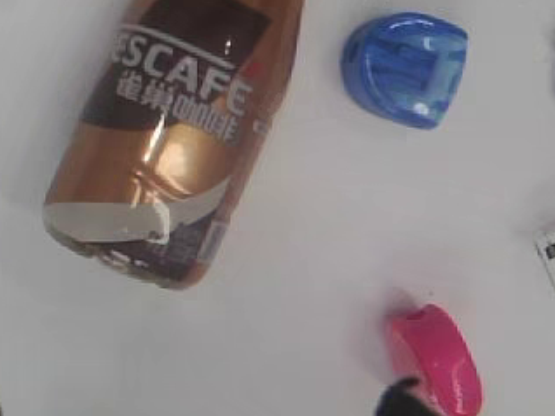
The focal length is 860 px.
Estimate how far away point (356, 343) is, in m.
0.327
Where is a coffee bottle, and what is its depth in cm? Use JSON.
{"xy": [173, 104], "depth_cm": 24.7}
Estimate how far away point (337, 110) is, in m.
0.311
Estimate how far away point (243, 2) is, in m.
0.249
